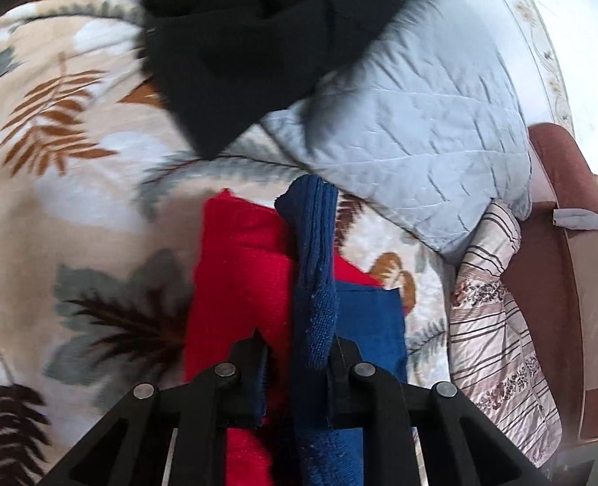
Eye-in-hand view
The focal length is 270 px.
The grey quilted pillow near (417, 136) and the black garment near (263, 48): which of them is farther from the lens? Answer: The grey quilted pillow.
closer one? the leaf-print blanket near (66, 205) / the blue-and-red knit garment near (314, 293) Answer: The blue-and-red knit garment.
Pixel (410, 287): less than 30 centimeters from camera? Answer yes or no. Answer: No.
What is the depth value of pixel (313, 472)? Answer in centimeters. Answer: 6 centimeters.
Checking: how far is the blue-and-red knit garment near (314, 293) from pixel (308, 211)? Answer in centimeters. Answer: 4 centimeters.
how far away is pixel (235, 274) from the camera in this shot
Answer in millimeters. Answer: 106 millimeters.
